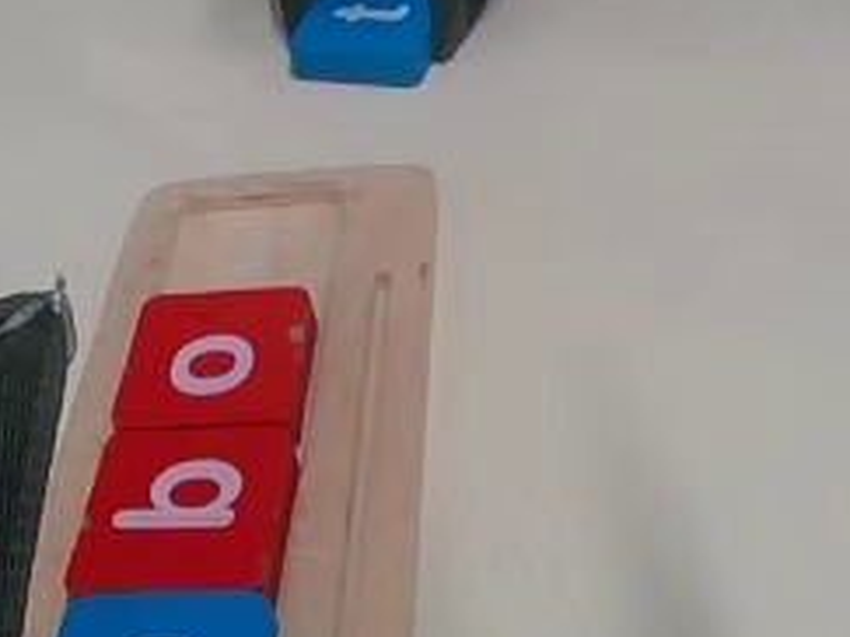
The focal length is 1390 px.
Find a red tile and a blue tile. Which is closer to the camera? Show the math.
Red tile: pixel (194, 502), depth ≈ 22.9 cm
Blue tile: pixel (365, 33), depth ≈ 33.7 cm
Compare the depths: 22.9 < 33.7
Closer: red tile
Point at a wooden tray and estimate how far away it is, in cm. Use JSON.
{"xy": [348, 239], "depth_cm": 28.8}
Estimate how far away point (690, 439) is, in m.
0.24
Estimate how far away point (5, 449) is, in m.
0.09
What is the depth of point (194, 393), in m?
0.25
